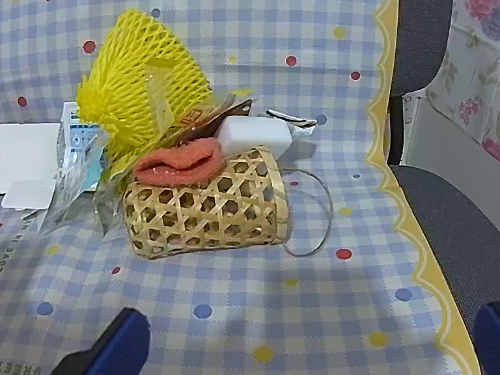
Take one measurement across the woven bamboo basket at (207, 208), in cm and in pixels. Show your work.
Actual size ~ 13.9 cm
Edge pixels: (124, 212), (285, 192)
Size in pixels = sqrt((285 - 124)**2 + (212 - 192)**2) = 162 px
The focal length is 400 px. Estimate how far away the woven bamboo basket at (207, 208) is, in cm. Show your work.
Distance from the camera = focal length * actual size / size in pixels = 400 * 13.9 / 162 = 34.3 cm
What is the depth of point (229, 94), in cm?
48.0
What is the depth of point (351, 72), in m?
0.487
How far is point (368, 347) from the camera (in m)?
0.295
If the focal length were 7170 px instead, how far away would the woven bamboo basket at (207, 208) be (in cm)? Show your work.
Distance from the camera = focal length * actual size / size in pixels = 7170 * 13.9 / 162 = 615.2 cm
